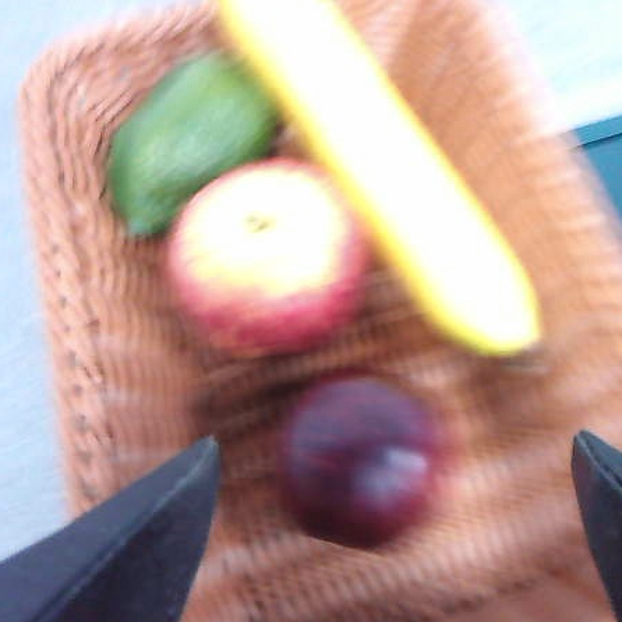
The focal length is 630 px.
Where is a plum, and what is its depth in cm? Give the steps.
Location: (360, 460)
Edge pixels: (330, 539), (387, 383)
Size in the image = sqrt((387 - 330)^2 + (539 - 383)^2) = 166 px
Real size: about 5.1 cm
Distance from the camera = focal length * real size / size in the image = 630 * 5.1 / 166 = 19.4 cm
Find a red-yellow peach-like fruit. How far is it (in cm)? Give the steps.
Location: (264, 251)
Edge pixels: (216, 180), (316, 338)
Size in the image = sqrt((316 - 216)^2 + (338 - 180)^2) = 187 px
Real size: about 6.5 cm
Distance from the camera = focal length * real size / size in the image = 630 * 6.5 / 187 = 21.9 cm
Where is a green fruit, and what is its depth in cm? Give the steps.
Location: (186, 138)
Edge pixels: (111, 190), (256, 84)
Size in the image = sqrt((256 - 111)^2 + (190 - 84)^2) = 180 px
Real size: about 7.1 cm
Distance from the camera = focal length * real size / size in the image = 630 * 7.1 / 180 = 24.9 cm
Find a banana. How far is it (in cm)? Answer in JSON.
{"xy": [374, 175], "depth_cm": 24.5}
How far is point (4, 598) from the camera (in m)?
0.07
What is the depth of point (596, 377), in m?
0.23
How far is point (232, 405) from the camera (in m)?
0.26
